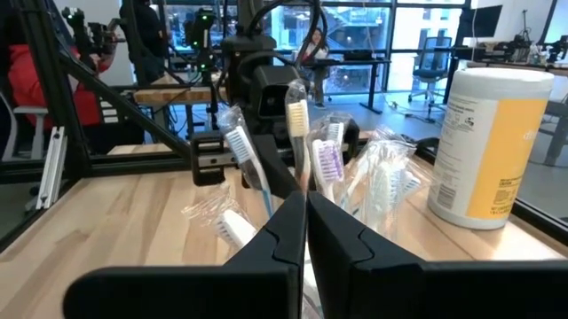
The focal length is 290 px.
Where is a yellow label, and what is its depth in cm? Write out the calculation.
Pixel: (497, 145)
Edge pixels: (485, 218), (523, 100)
Span in pixels = √((523 - 485)² + (218 - 100)²) = 124 px
True span ≈ 16.2 cm
Distance = focal length · true span / span in pixels = 290 · 16.2 / 124 = 37.9 cm
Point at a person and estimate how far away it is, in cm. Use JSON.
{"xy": [27, 97], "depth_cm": 165.2}
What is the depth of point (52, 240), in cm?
39.0
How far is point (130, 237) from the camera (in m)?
0.396
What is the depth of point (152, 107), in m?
1.538
